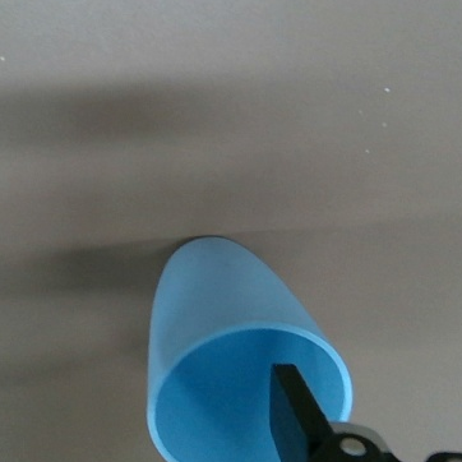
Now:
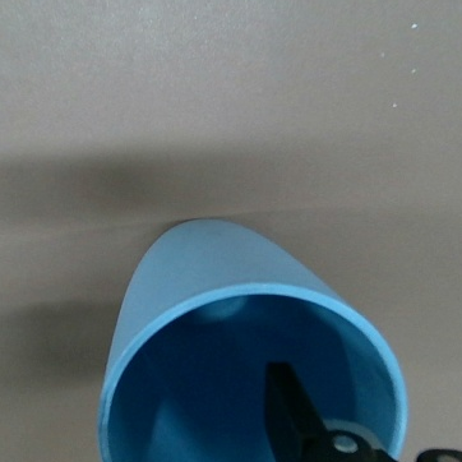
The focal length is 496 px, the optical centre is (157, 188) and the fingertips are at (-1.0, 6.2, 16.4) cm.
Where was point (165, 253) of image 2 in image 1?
[184, 277]
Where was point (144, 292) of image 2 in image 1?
[169, 318]
